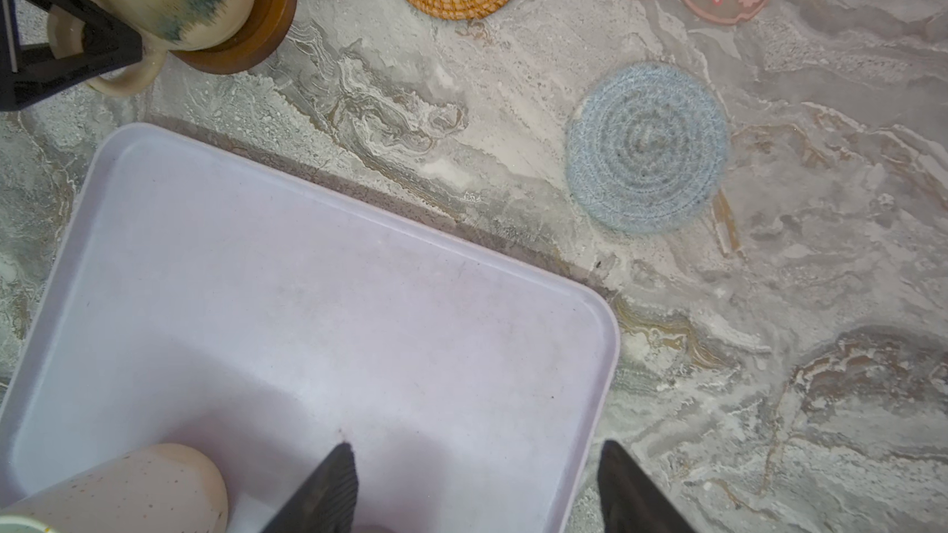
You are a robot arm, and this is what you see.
To place the blue disc at the tray @ (261, 321), the robot would have to move it horizontally to the left in the image.
Vertical direction of the blue disc from the tray @ (261, 321) in the frame: up
